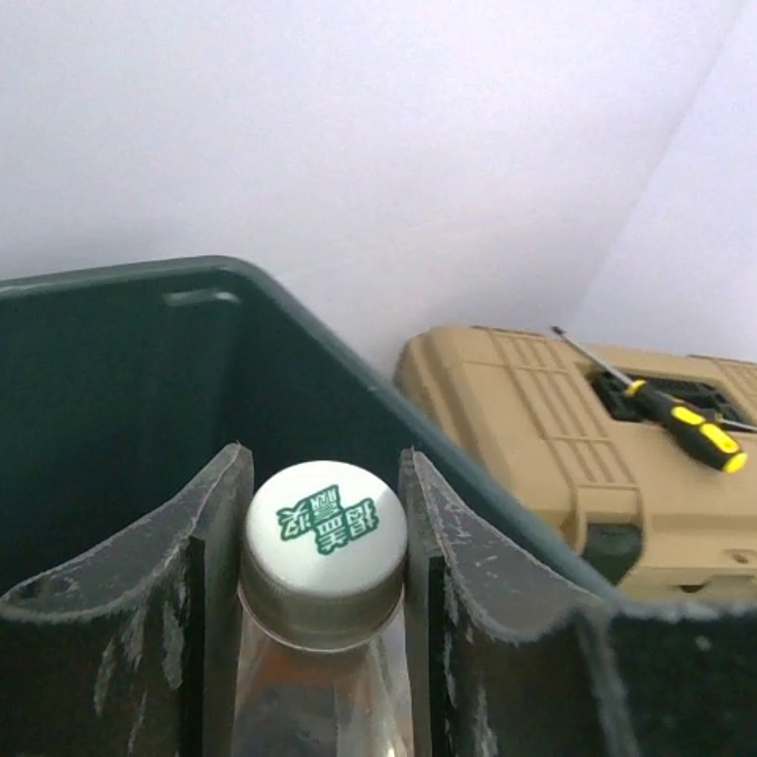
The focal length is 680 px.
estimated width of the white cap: 2.5 cm
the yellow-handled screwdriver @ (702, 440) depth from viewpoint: 52.9 cm
